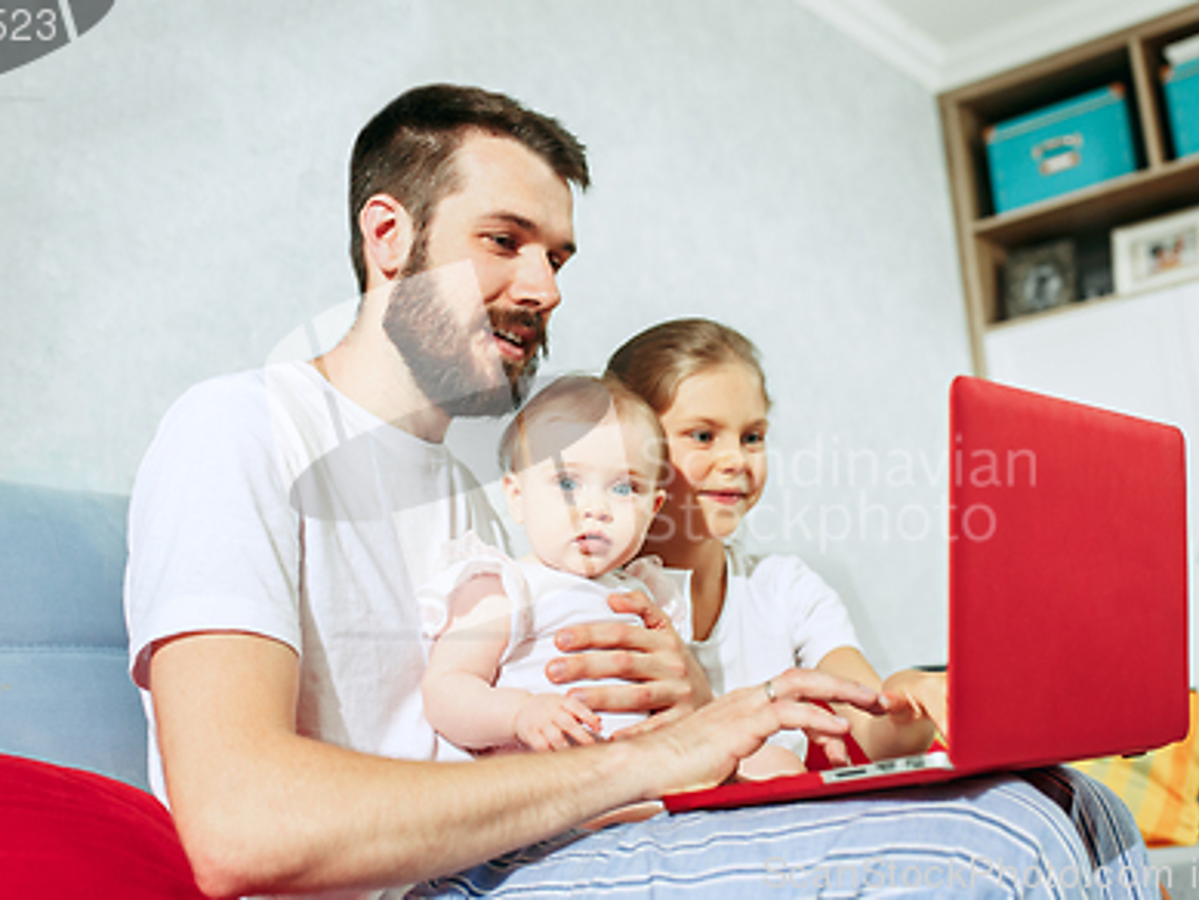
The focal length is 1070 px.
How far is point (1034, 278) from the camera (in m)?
3.278
